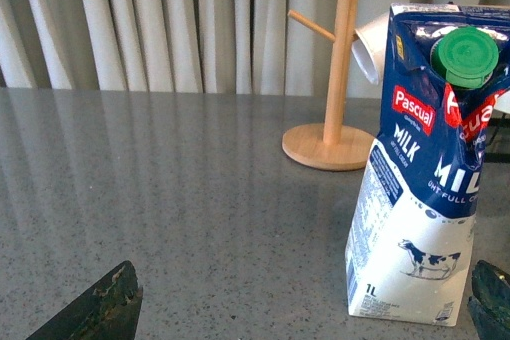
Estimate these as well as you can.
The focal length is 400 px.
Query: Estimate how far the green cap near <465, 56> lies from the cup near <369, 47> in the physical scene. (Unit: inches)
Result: Roughly 9.8in in a straight line.
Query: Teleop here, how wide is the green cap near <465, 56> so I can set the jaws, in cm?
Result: I'd put it at 3.0cm.
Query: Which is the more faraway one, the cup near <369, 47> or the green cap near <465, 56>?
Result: The cup is more distant.
